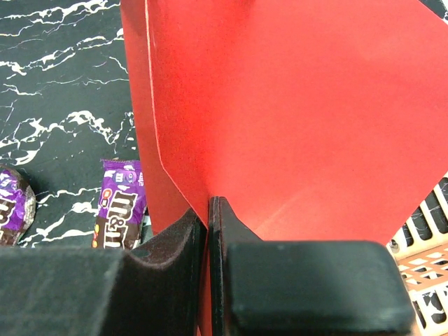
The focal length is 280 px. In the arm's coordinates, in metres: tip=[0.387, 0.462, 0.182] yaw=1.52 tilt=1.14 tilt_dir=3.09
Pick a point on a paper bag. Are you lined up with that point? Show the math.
Paper bag: pixel (293, 104)
Where the gripper would land if lowered vertically: (209, 201)
Offset right in the image: about 0.061 m
Offset up in the image: about 0.077 m
Image right, in the arm's axes = (cos(yaw), sin(yaw)) = (cos(1.52), sin(1.52)) = (0.051, 0.999)
Image up, in the arm's axes = (-sin(yaw), cos(yaw)) = (-0.999, 0.051)
Move = offset right * image right + offset up * image up = 0.061 * (0.051, 0.999) + 0.077 * (-0.999, 0.051) = (-0.074, 0.065) m
Goal = tip + move = (0.387, 0.462) + (-0.074, 0.065) = (0.313, 0.527) m
Length of the move = sqrt((-0.074)^2 + 0.065^2) = 0.098 m
Lined up (within 0.02 m)? 0.098 >= 0.02, so no
